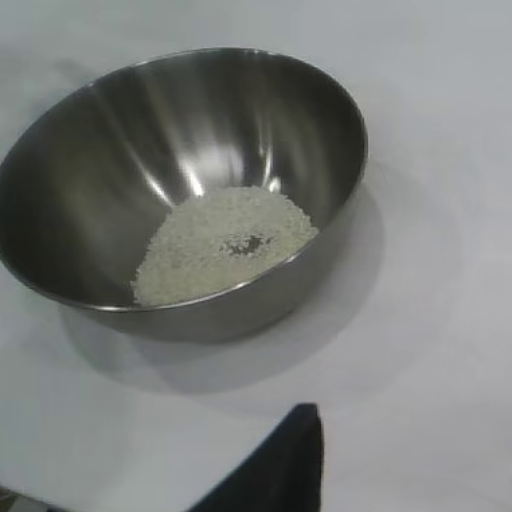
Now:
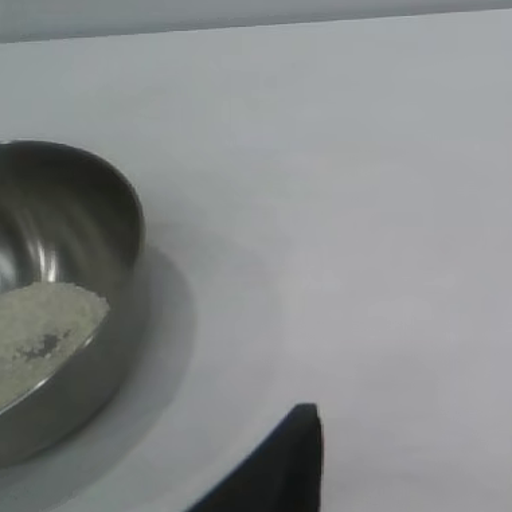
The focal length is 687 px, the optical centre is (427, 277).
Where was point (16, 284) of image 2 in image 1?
[241, 182]
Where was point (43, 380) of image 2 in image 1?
[244, 282]
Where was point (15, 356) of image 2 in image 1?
[222, 247]
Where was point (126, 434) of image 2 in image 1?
[296, 348]
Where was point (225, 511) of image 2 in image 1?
on the gripper
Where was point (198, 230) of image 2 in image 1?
[406, 176]
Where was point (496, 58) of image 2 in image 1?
out of view
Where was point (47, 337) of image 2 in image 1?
[252, 238]
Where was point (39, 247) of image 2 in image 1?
[268, 154]
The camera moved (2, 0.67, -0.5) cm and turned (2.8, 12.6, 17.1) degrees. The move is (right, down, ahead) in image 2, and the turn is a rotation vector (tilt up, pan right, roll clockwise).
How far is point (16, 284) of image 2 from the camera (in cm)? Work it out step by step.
Same point in image 1: (241, 182)
Lens distortion: too large to triangulate
Estimated depth ~ 39.5 cm
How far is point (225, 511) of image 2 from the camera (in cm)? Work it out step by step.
Same point in image 1: it moves with the camera, so can't triangulate
Estimated depth ~ 8.4 cm
